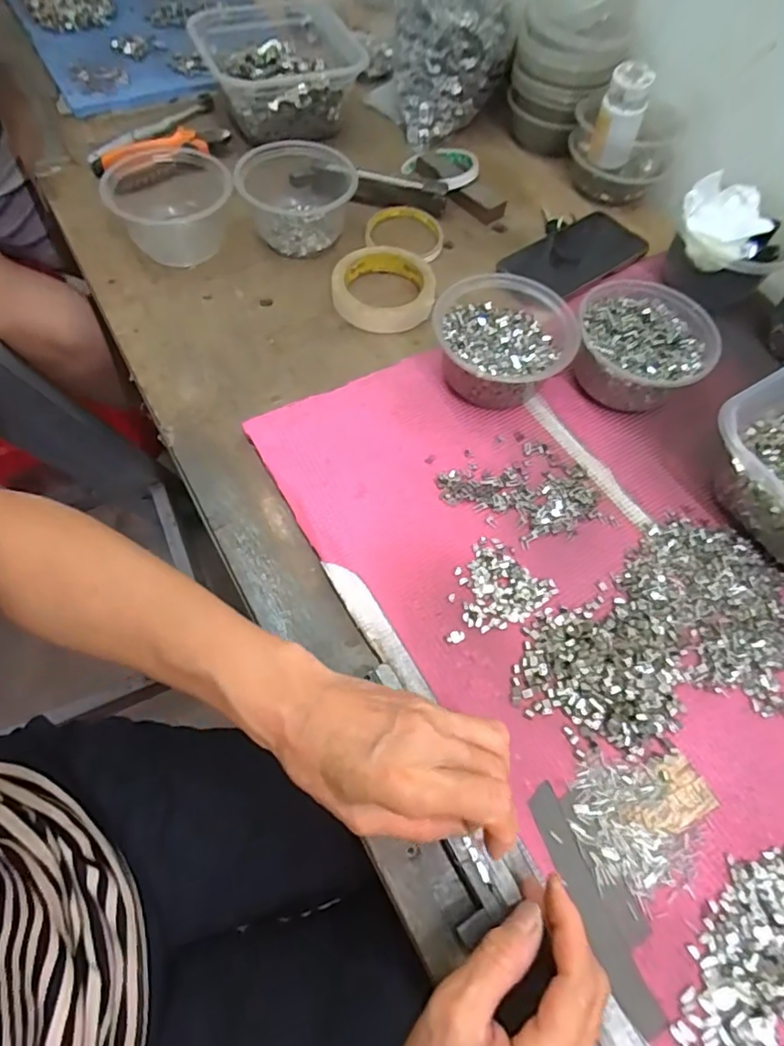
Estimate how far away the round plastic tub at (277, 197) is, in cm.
56.8
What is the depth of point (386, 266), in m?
0.532
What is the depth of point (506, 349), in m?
0.451
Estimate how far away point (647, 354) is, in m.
0.455
